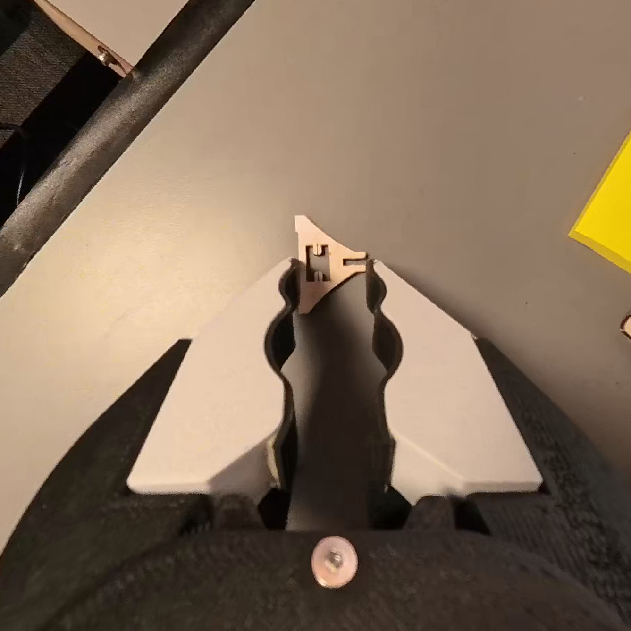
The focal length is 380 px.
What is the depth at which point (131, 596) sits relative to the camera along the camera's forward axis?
1.95 inches

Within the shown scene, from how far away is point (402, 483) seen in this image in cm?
7.3

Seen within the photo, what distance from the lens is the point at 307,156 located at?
0.157m

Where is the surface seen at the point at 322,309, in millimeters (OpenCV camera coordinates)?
(4, -3, 154)

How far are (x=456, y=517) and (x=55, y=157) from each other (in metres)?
0.198

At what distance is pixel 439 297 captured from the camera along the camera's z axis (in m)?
0.151

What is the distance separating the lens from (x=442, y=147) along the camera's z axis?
0.154 m

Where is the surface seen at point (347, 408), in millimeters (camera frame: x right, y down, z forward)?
(14, 37, 151)

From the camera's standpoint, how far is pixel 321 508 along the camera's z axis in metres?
0.150

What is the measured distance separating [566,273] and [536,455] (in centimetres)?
11.1

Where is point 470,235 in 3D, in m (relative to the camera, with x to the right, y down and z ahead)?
(0.065, -0.033, 0.151)

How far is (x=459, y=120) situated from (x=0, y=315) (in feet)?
0.669

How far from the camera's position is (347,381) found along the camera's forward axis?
0.152m

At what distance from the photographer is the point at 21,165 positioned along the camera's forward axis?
181 mm

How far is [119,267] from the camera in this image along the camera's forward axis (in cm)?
16.0
